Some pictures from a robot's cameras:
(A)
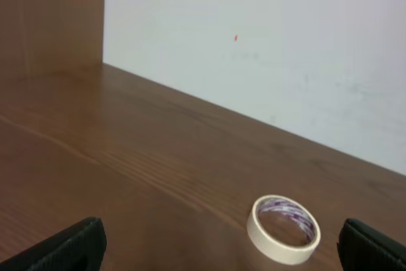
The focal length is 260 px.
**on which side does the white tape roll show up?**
right

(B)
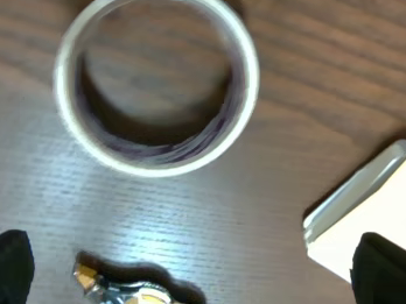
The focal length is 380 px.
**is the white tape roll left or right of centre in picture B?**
left

